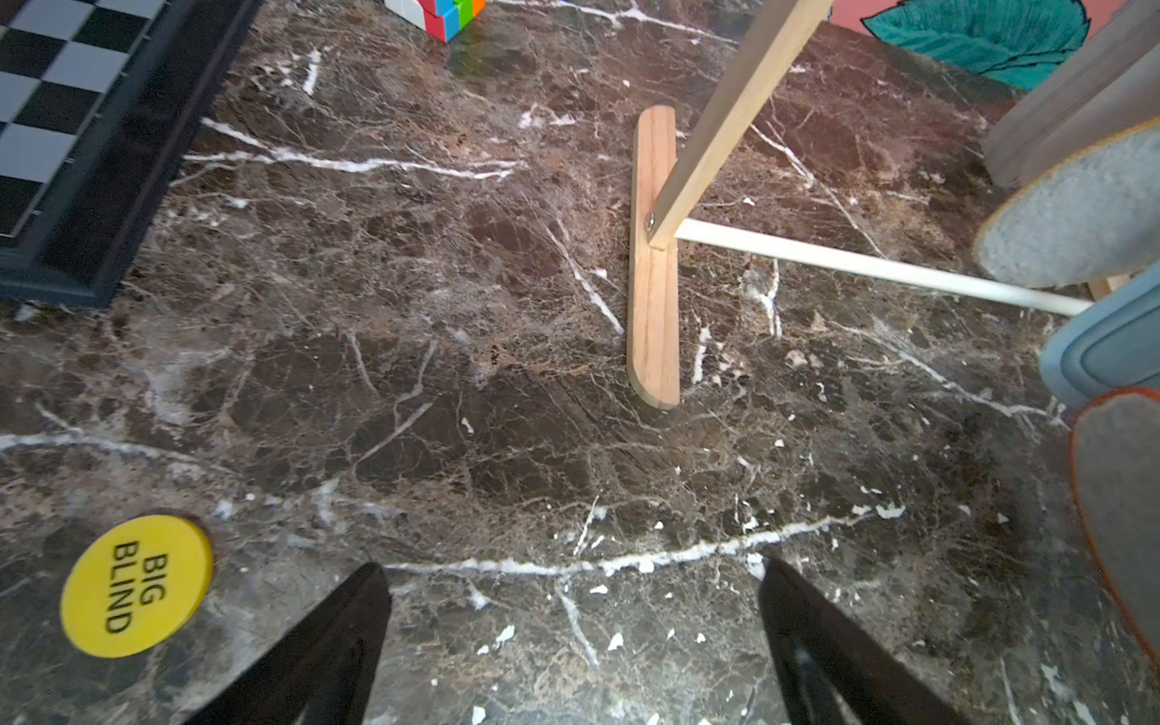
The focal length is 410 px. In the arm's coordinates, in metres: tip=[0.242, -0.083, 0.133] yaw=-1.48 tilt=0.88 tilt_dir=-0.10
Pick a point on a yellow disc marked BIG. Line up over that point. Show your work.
Yellow disc marked BIG: pixel (139, 580)
Spot straight below the gripper: (517, 553)
Error right in the image ≈ -0.158 m
Error up in the image ≈ -0.008 m
Image right, in the arm's axes = (cos(yaw), sin(yaw)) = (cos(-1.48), sin(-1.48)) = (0.091, -0.996)
Image up, in the arm's axes = (-sin(yaw), cos(yaw)) = (0.996, 0.091)
Move = error right × image right + error up × image up = -0.158 × (0.091, -0.996) + (-0.008) × (0.996, 0.091) = (-0.022, 0.157) m
New position = tip + move = (0.242, -0.083) + (-0.022, 0.157) = (0.220, 0.074) m
Distance to move = √((-0.022)² + 0.157²) = 0.159 m
Already lined up (within 0.02 m)? 0.159 ≥ 0.02, so no
